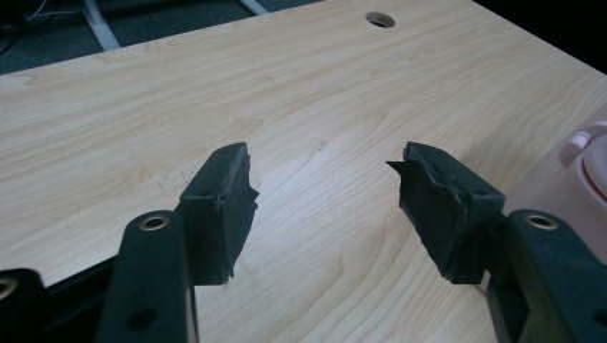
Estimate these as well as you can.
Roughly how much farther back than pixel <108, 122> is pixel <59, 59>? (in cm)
97.2

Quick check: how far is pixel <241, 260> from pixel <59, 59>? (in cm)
150.5

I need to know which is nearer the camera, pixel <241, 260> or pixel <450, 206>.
pixel <450, 206>

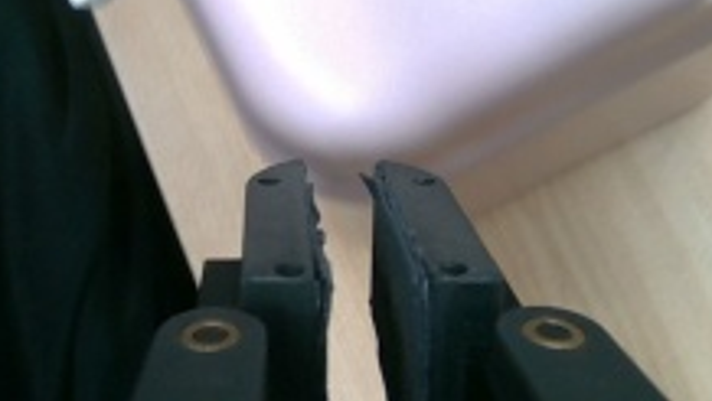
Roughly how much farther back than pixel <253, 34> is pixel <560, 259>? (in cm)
12.5

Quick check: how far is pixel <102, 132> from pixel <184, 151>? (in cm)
3.2

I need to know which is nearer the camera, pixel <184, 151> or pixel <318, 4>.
pixel <318, 4>

